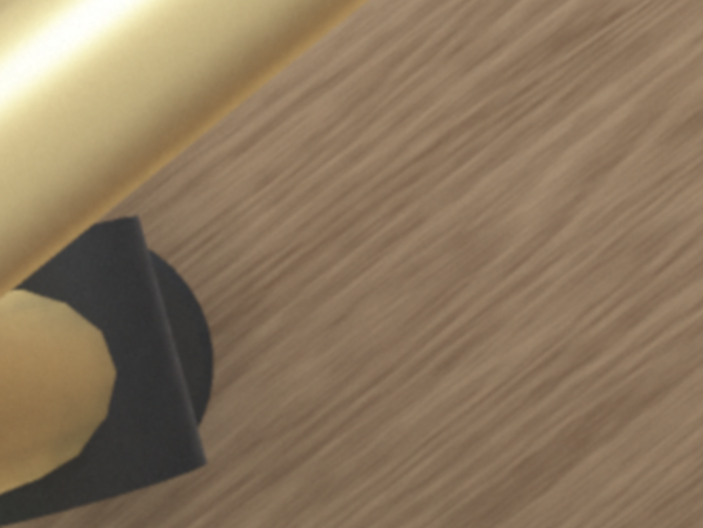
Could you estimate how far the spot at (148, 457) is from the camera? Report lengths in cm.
Around 72.6cm.

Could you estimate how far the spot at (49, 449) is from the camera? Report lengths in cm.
Around 68.7cm.

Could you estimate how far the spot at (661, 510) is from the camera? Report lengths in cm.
Around 90.6cm.

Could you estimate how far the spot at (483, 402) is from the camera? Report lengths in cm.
Around 90.3cm.

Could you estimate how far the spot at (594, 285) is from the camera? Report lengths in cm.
Around 90.6cm.

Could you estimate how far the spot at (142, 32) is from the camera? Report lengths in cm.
Around 54.6cm.

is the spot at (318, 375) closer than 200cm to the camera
Yes.

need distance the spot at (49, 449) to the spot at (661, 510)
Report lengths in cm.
Around 30.2cm.

